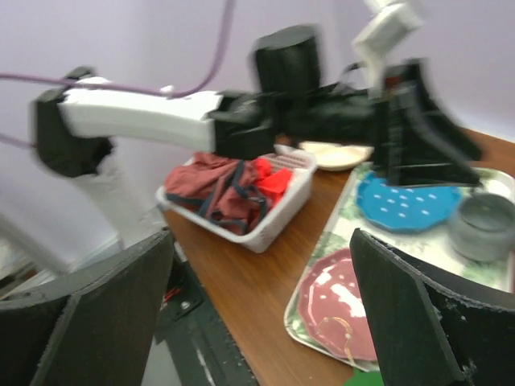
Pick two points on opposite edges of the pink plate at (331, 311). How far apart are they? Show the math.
Actual size ≈ 17.1 cm
Edges: (318, 260), (343, 358)
Size in the image = √((343 - 318)² + (358 - 260)²) = 101 px
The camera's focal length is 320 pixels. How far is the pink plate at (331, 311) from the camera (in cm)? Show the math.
Distance = focal length · actual size / size in the image = 320 · 17.1 / 101 = 54.2 cm
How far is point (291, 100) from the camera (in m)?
0.324
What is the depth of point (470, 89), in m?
0.726
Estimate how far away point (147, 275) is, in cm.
11.5
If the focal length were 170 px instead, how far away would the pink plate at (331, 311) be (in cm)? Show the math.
Distance = focal length · actual size / size in the image = 170 · 17.1 / 101 = 28.8 cm
